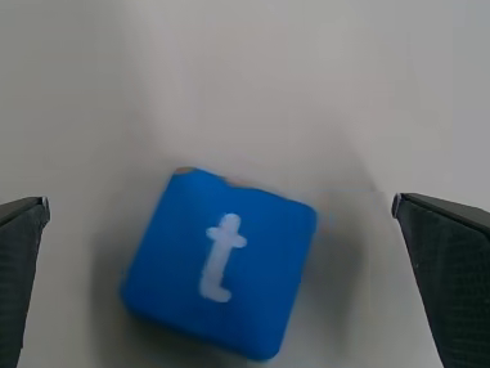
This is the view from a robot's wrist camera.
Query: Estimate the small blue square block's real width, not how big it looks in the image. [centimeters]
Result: Around 3.1cm.
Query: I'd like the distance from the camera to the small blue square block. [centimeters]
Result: Around 9.5cm.
